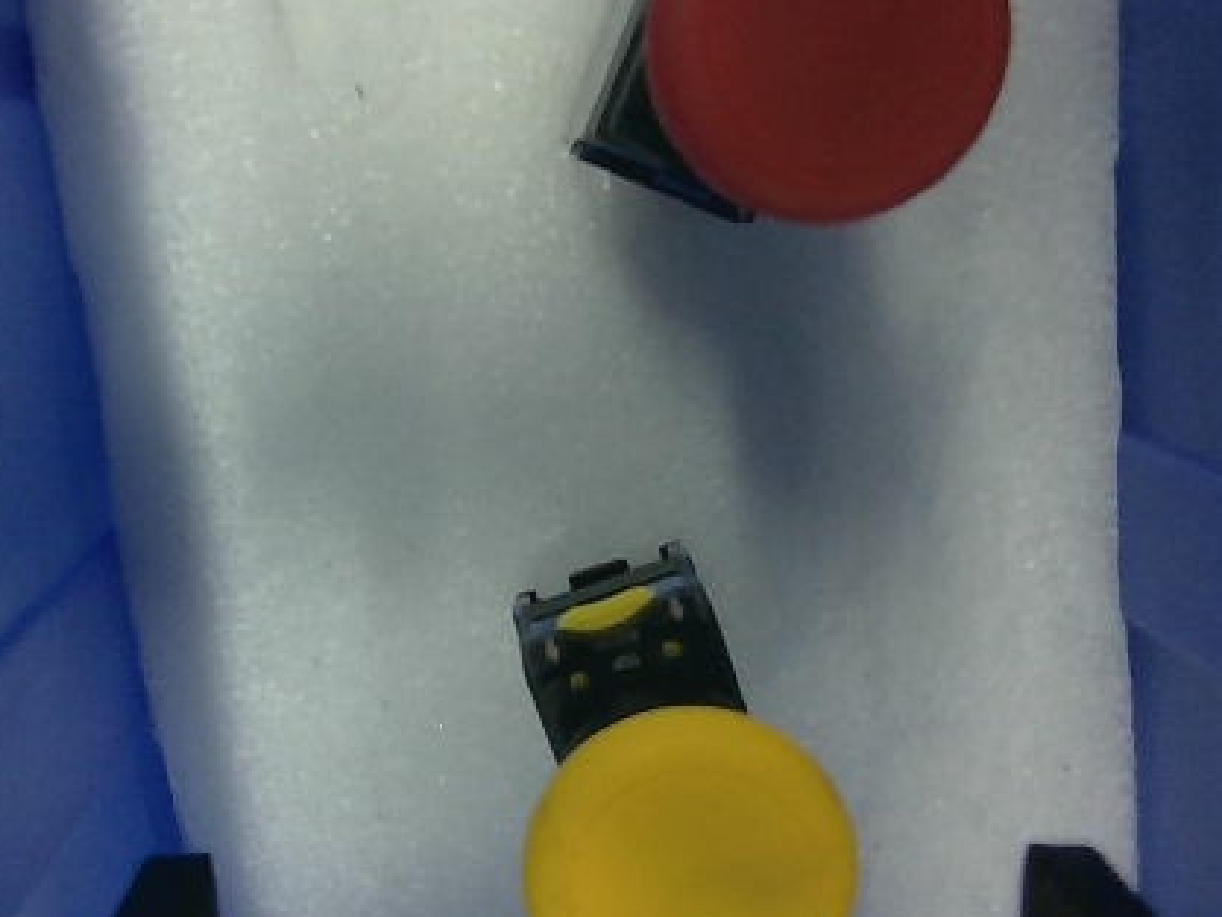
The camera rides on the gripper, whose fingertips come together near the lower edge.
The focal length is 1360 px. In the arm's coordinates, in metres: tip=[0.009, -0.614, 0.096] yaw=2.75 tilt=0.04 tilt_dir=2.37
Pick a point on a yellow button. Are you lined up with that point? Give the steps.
Yellow button: pixel (693, 865)
Spot straight below the gripper: (608, 888)
Error right in the picture ≈ 0.008 m
Error up in the picture ≈ 0.007 m
Picture right, in the arm's axes = (cos(yaw), sin(yaw)) = (cos(2.75), sin(2.75)) = (-0.924, 0.382)
Picture up, in the arm's axes = (-sin(yaw), cos(yaw)) = (-0.382, -0.924)
Move = error right × picture right + error up × picture up = 0.008 × (-0.924, 0.382) + 0.007 × (-0.382, -0.924) = (-0.010, -0.003) m
Goal = tip + move = (0.009, -0.614) + (-0.010, -0.003) = (-0.001, -0.617) m
Distance to move = √((-0.010)² + (-0.003)²) = 0.010 m
Lined up (within 0.02 m)? 0.010 < 0.02, so yes
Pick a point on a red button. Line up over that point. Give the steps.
Red button: pixel (836, 30)
Spot straight below the gripper: (608, 888)
Error right in the picture ≈ 0.023 m
Error up in the picture ≈ 0.096 m
Picture right, in the arm's axes = (cos(yaw), sin(yaw)) = (cos(2.75), sin(2.75)) = (-0.924, 0.382)
Picture up, in the arm's axes = (-sin(yaw), cos(yaw)) = (-0.382, -0.924)
Move = error right × picture right + error up × picture up = 0.023 × (-0.924, 0.382) + 0.096 × (-0.382, -0.924) = (-0.058, -0.080) m
Goal = tip + move = (0.009, -0.614) + (-0.058, -0.080) = (-0.049, -0.694) m
Distance to move = √((-0.058)² + (-0.080)²) = 0.099 m
Already lined up (within 0.02 m)? 0.099 ≥ 0.02, so no
